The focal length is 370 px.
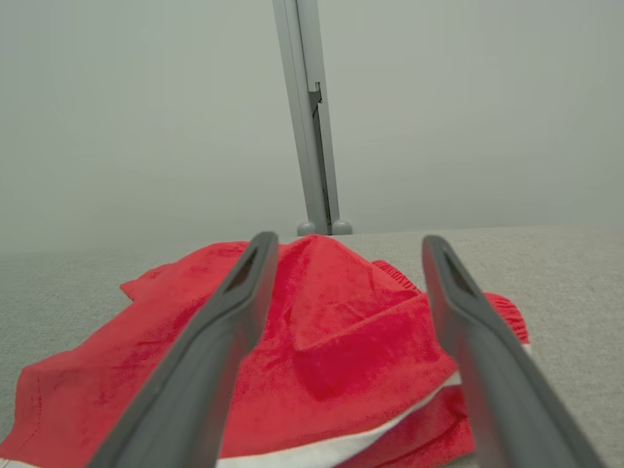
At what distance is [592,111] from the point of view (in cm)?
52.8

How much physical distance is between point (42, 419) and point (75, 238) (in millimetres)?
709

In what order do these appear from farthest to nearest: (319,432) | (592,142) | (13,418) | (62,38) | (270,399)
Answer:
(62,38), (592,142), (13,418), (270,399), (319,432)

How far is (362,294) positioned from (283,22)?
1.653 feet

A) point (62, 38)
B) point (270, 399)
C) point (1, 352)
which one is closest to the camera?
point (270, 399)

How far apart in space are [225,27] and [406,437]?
2.016 ft

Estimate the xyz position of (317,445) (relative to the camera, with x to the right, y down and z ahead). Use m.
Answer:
(0.003, 0.091, 0.159)

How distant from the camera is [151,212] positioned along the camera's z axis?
2.523ft

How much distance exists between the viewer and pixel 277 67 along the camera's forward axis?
0.595 metres

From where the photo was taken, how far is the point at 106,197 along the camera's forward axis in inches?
30.38

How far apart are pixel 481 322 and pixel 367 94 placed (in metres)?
0.573

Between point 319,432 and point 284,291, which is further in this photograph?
point 284,291

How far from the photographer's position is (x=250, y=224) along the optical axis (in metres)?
0.742

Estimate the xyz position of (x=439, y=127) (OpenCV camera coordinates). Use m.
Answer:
(0.213, -0.178, 0.588)

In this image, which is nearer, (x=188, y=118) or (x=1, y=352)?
(x=1, y=352)

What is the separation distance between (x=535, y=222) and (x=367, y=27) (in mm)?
450

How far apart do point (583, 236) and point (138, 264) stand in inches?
18.77

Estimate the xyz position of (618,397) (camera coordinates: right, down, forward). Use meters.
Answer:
(0.176, 0.095, 0.189)

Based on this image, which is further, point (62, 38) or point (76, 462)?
point (62, 38)

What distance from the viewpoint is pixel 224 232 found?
29.79 inches

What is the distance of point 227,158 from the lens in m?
0.686

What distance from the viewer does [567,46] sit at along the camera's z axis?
49.6 centimetres

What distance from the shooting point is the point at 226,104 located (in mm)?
638
